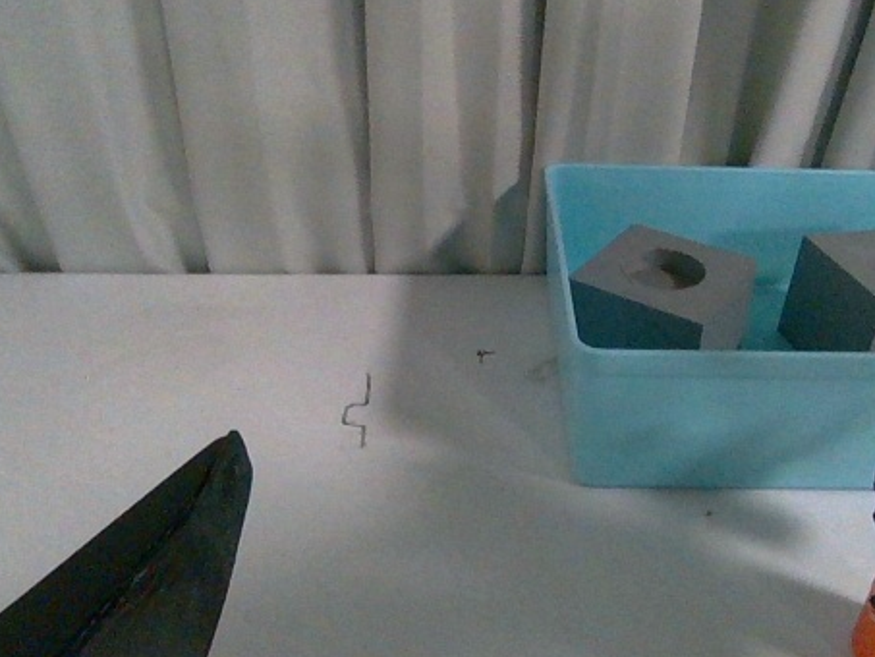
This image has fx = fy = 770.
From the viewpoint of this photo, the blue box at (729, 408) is 39.8 centimetres away.
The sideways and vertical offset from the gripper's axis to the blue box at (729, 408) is 12.2 centimetres to the right and 18.7 centimetres down.
